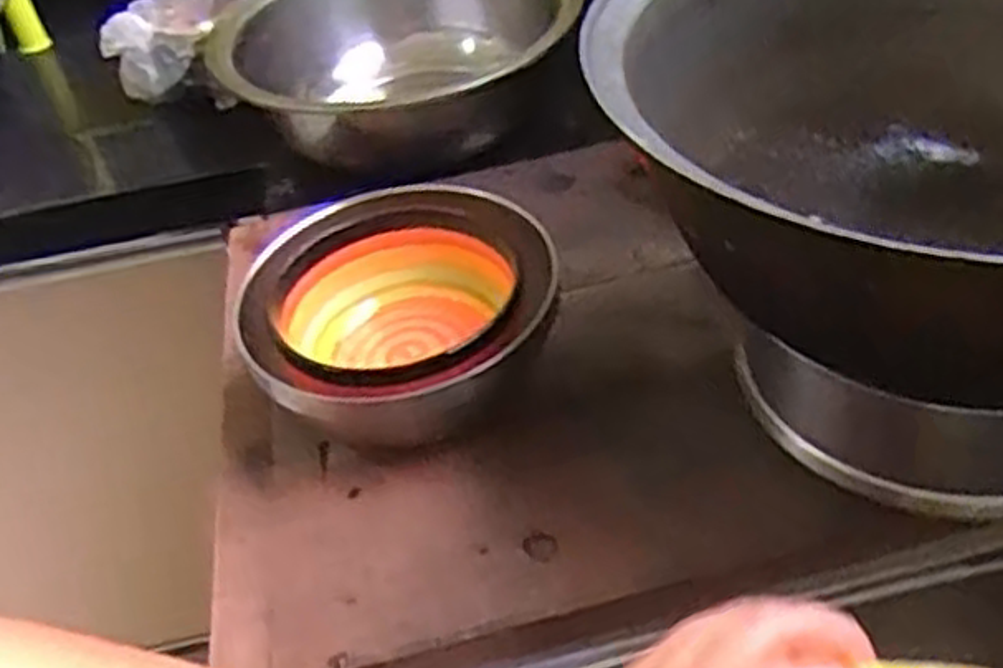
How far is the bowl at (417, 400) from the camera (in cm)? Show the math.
Endpoints: (227, 310), (553, 310)
Real size ≈ 18.7 cm
Size in pixels = 553 − 227 = 326 px
Focal length ≈ 1030 px
Distance = focal length × real size ÷ size in pixels = 1030 × 18.7 ÷ 326 = 59.1 cm
